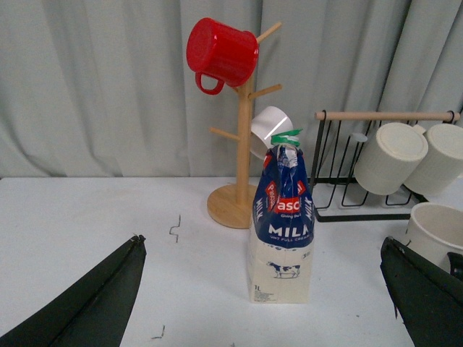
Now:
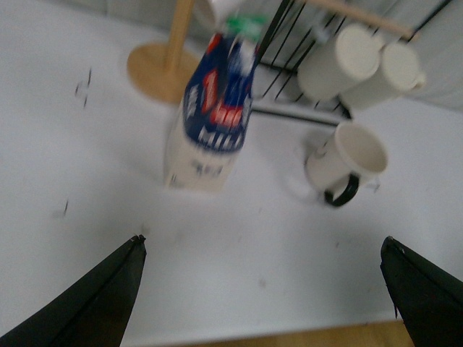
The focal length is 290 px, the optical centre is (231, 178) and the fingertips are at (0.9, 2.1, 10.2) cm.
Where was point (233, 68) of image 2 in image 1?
[283, 167]
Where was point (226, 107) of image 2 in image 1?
[284, 198]
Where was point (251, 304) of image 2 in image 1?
out of view
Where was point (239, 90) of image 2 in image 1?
[291, 180]
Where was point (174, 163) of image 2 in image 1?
[254, 270]
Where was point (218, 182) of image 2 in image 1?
[302, 287]
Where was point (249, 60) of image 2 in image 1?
[293, 158]
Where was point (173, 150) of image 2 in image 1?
[252, 257]
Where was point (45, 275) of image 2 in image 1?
out of view
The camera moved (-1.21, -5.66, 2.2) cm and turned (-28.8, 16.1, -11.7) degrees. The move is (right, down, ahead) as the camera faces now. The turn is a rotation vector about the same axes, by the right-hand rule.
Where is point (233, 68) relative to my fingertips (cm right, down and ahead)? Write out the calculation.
Same point in image 1: (283, 167)
Lens distortion: small
Without the rotation = (283, 167) rotated by (28.8, -16.1, 11.7) degrees = (219, 10)
Parallax in y = 10 - 68 = -58 px
Pixels from centre = 10 - 178 = -168 px
Depth = (focal length * move down - pixels from centre * move ahead) / parallax = (290 * (-5.66) - (-168) * 2.2) / (-58) = (-1641.4 - (-369.6)) / (-58) = -1271.8 / (-58) = 21.9 cm
Right of the camera = (x - centre x) * depth / focal length = (233 - 231) * 21.9 / 290 = 0.2 cm
Down from the camera = (y - centre y) * depth / focal length = (68 - 178) * 21.9 / 290 = -8.3 cm
Offset = (right, down, depth) - fingertips = (0.2, -8.3, 21.9) - (0.9, 2.1, 10.2) = (-0.7, -10.4, 11.7) cm
Would the fingertips close on that exact spot? no
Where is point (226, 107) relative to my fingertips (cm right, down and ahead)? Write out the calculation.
Same point in image 1: (284, 198)
Lens distortion: small
Without the rotation = (284, 198) rotated by (28.8, -16.1, 11.7) degrees = (212, 47)
Parallax in y = 47 - 107 = -60 px
Pixels from centre = 47 - 178 = -131 px
Depth = (focal length * move down - pixels from centre * move ahead) / parallax = (290 * (-5.66) - (-131) * 2.2) / (-60) = (-1641.4 - (-288.2)) / (-60) = -1353.2 / (-60) = 22.6 cm
Right of the camera = (x - centre x) * depth / focal length = (226 - 231) * 22.6 / 290 = -0.4 cm
Down from the camera = (y - centre y) * depth / focal length = (107 - 178) * 22.6 / 290 = -5.5 cm
Offset = (right, down, depth) - fingertips = (-0.4, -5.5, 22.6) - (0.9, 2.1, 10.2) = (-1.3, -7.6, 12.4) cm
Would the fingertips close on that exact spot? no
